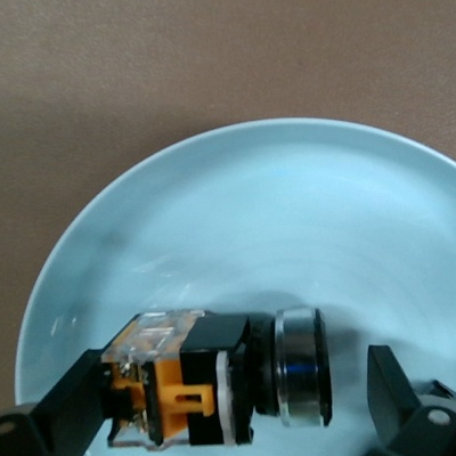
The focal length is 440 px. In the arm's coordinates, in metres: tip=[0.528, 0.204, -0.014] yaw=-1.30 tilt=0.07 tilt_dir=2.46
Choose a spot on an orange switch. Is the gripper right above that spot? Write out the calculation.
Orange switch: pixel (214, 379)
Going straight down, the gripper lands at: (241, 356)
Error right in the picture ~ -0.002 m
Error up in the picture ~ 0.015 m, after correcting for the viewing angle (in raw pixels, the point is below the landing spot)
Picture right, in the arm's axes = (cos(yaw), sin(yaw)) = (cos(-1.30), sin(-1.30)) = (0.267, -0.964)
Picture up, in the arm's axes = (-sin(yaw), cos(yaw)) = (0.964, 0.267)
Move = error right * picture right + error up * picture up = -0.002 * (0.267, -0.964) + 0.015 * (0.964, 0.267) = (0.014, 0.006) m
Goal = tip + move = (0.528, 0.204) + (0.014, 0.006) = (0.542, 0.210) m
Length of the move = sqrt(0.014**2 + 0.006**2) = 0.015 m
Lined up (within 0.02 m)? 0.015 < 0.02, so yes
